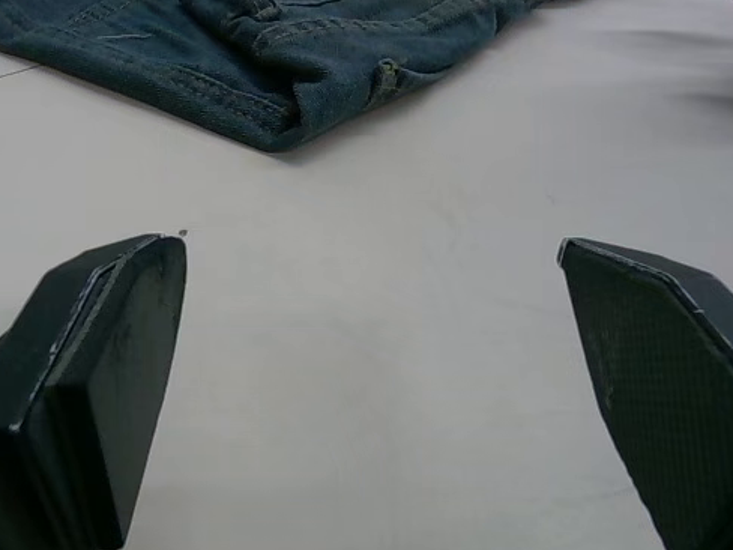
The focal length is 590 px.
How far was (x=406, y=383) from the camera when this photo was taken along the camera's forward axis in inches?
6.03

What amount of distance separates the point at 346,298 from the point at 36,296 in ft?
0.364

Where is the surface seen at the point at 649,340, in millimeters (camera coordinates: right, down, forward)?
(36, 8, 77)

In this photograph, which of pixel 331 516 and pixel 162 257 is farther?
pixel 331 516

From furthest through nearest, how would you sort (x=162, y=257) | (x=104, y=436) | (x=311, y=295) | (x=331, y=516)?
(x=311, y=295) → (x=331, y=516) → (x=162, y=257) → (x=104, y=436)

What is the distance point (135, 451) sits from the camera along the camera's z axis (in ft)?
0.228

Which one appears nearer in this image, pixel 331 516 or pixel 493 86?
pixel 331 516

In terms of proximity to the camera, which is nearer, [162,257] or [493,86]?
[162,257]

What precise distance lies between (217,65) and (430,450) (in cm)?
17.8

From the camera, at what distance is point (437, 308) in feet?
0.571

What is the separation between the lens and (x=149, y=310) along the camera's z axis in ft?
0.251

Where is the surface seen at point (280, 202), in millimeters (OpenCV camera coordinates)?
(-30, -25, 199)

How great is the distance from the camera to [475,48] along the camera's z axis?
0.299 metres

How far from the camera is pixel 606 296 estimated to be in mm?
88

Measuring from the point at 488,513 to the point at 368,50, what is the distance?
0.183 metres

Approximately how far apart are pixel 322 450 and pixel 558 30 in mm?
305

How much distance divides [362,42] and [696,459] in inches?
8.47

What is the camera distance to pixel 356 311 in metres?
0.168

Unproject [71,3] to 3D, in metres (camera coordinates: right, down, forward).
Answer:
(-0.138, -0.126, 0.258)

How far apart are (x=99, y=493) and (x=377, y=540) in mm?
76

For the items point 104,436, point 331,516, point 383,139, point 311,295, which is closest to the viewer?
point 104,436

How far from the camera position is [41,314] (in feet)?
0.206

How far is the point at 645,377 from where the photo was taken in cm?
7.8
